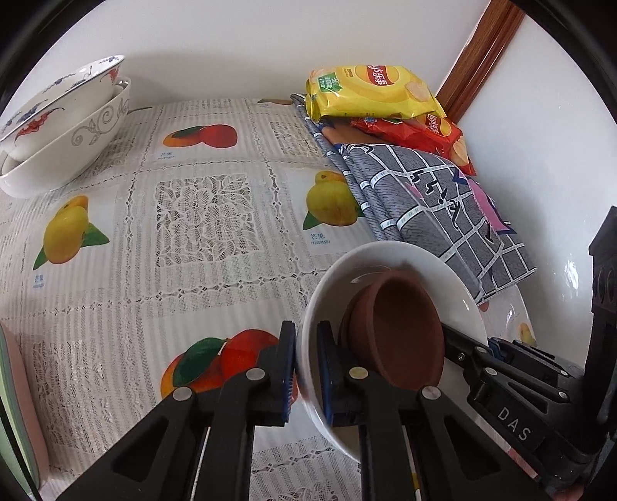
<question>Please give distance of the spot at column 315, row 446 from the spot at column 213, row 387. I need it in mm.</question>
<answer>72 mm.</answer>
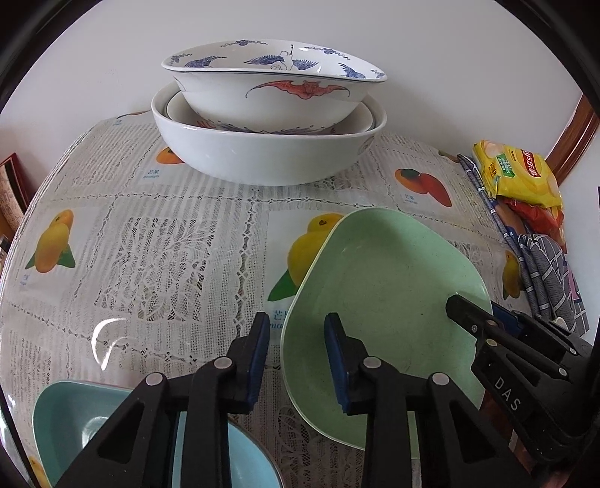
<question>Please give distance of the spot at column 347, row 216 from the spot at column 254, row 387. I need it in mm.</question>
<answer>101 mm.</answer>
